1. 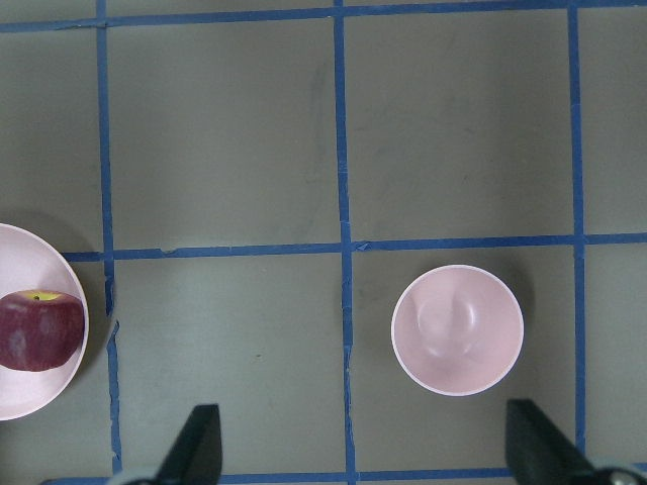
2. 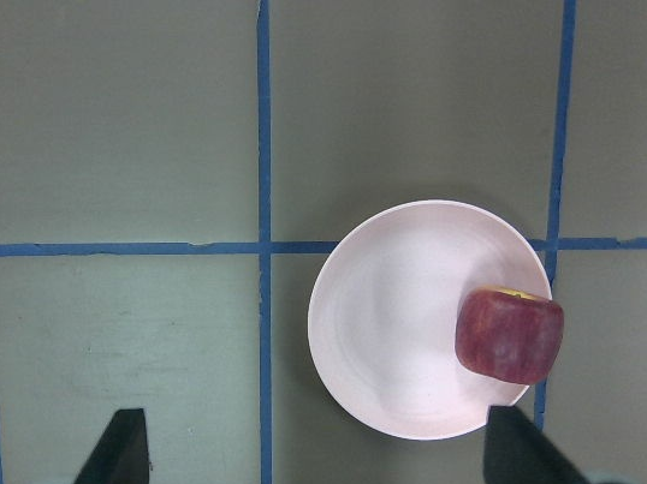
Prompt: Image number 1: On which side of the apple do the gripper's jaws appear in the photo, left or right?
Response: right

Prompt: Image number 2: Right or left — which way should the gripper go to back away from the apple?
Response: left

